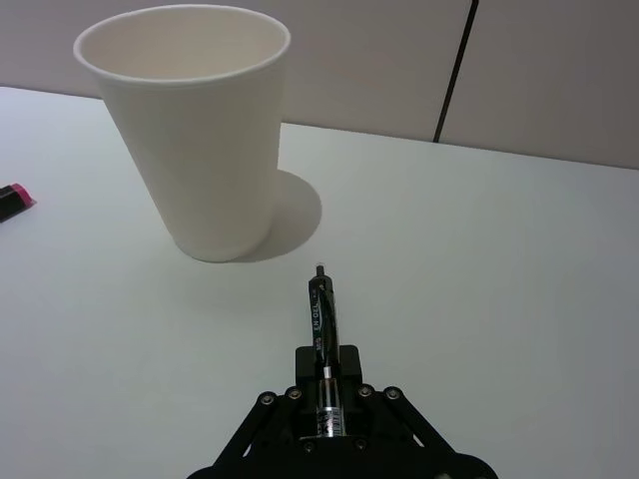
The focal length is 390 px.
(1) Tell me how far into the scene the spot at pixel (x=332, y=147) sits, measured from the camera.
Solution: approximately 32.5 centimetres
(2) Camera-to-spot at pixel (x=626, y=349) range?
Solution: approximately 21.4 centimetres
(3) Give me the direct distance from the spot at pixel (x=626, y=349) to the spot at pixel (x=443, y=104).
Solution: approximately 20.4 centimetres
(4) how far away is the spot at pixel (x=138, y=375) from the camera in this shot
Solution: approximately 20.0 centimetres
